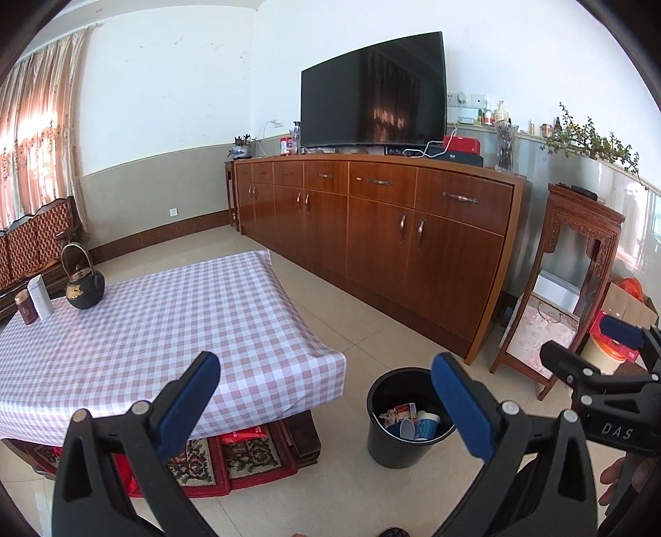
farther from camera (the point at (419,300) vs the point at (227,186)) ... The point at (227,186).
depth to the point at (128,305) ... 0.520 m.
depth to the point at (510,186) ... 0.603 m.
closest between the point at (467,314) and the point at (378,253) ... The point at (467,314).
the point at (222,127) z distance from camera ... 2.331 m.
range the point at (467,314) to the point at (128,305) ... 1.143 m.
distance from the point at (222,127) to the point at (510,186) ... 2.854 m.
